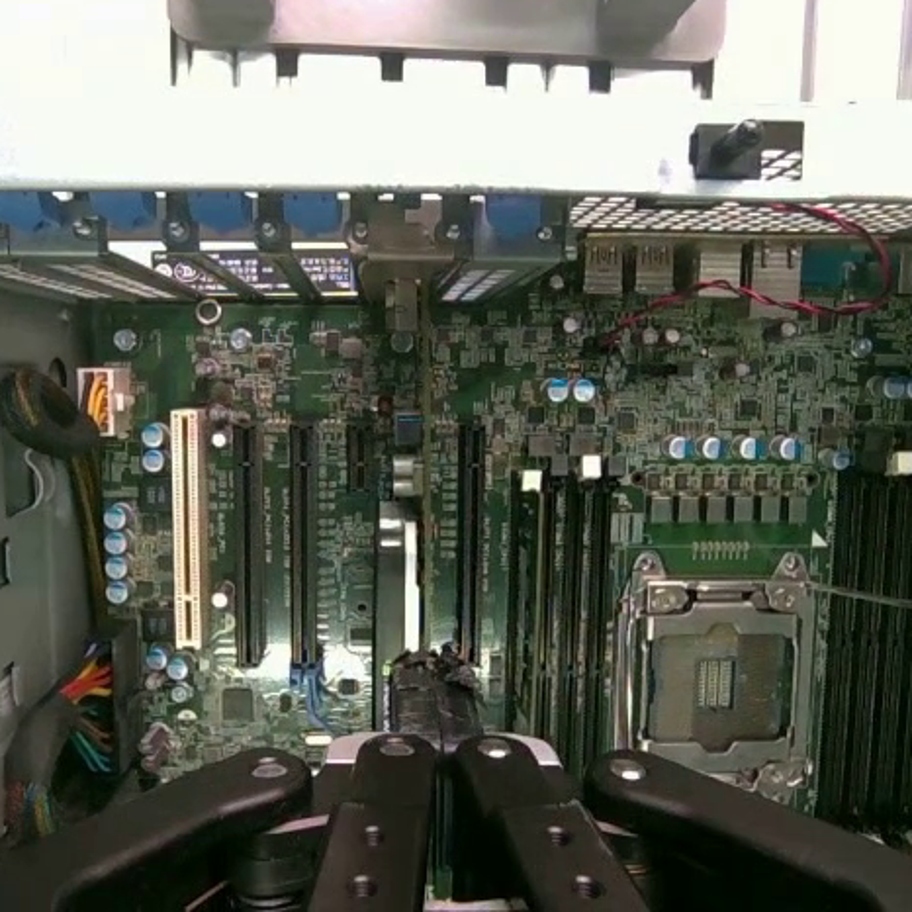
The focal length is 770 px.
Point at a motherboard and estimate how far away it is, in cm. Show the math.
Pixel: (588, 515)
Edge pixels: (104, 495), (862, 532)
Apparent span = sqrt((862 - 104)**2 + (532 - 495)**2) = 759 px
True span ~ 28.4 cm
Depth = focal length * true span / apparent span = 770 * 28.4 / 759 = 28.8 cm
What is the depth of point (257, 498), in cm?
28.3
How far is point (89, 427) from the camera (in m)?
0.241
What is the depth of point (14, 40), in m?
0.285
